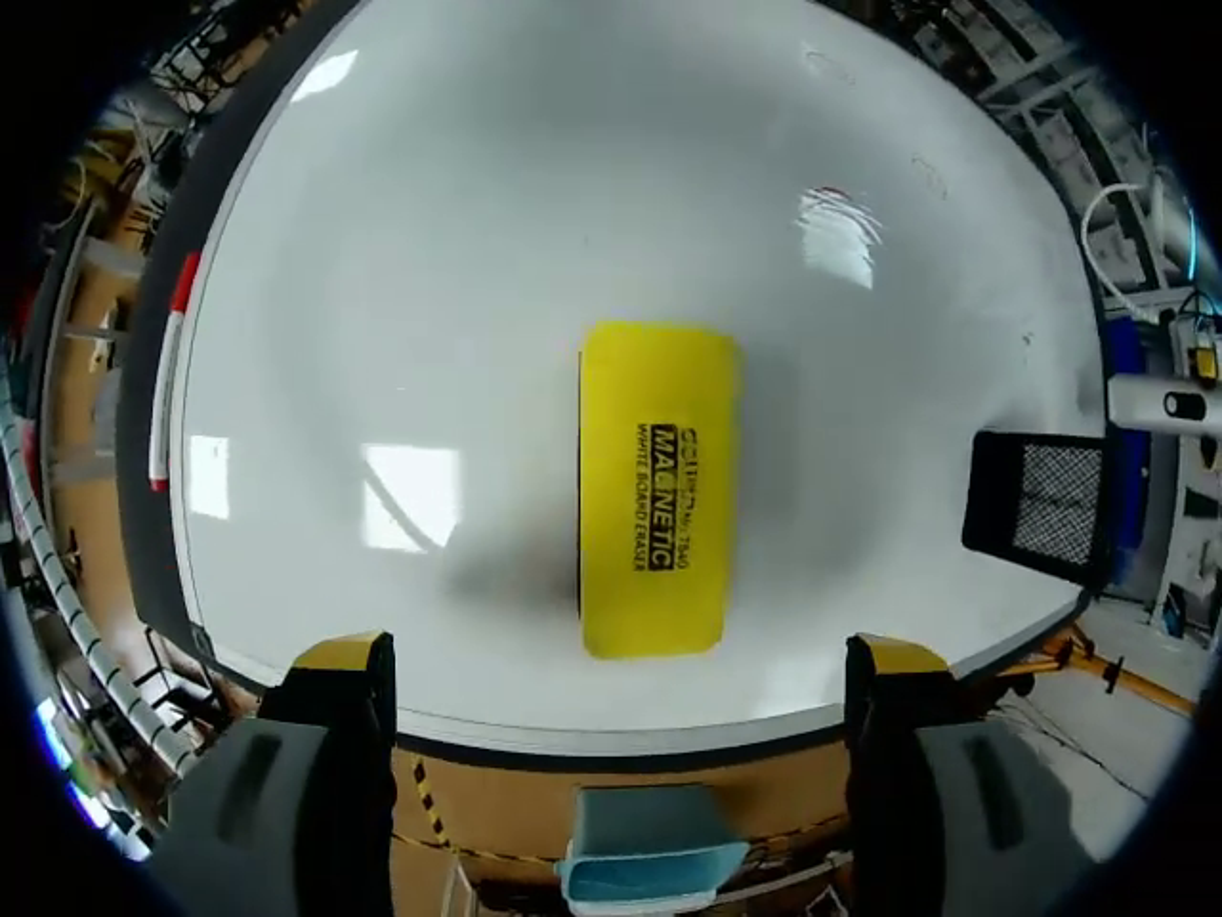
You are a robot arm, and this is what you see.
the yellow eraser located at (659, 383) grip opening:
4.8 cm
